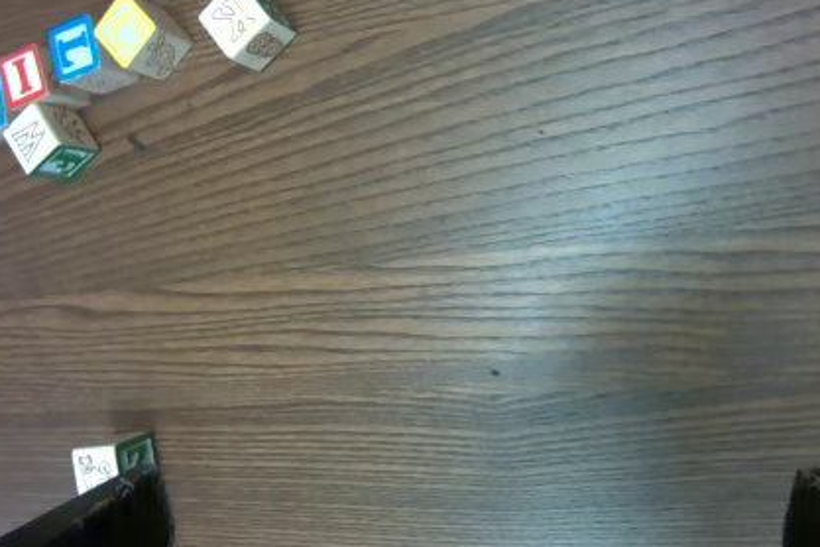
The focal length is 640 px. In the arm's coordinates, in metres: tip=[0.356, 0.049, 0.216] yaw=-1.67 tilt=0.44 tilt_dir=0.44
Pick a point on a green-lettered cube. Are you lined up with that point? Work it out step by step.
Green-lettered cube: pixel (50, 140)
Spot straight below the gripper: (583, 315)
Gap right in the image ≈ -0.294 m
Gap up in the image ≈ 0.089 m
Image right, in the arm's axes = (cos(yaw), sin(yaw)) = (cos(-1.67), sin(-1.67)) = (-0.099, -0.995)
Image up, in the arm's axes = (-sin(yaw), cos(yaw)) = (0.995, -0.099)
Move = gap right × image right + gap up × image up = -0.294 × (-0.099, -0.995) + 0.089 × (0.995, -0.099) = (0.118, 0.284) m
Target = tip + move = (0.356, 0.049) + (0.118, 0.284) = (0.474, 0.333) m
Distance to move = √(0.118² + 0.284²) = 0.308 m
Lined up (within 0.02 m)? 0.308 ≥ 0.02, so no
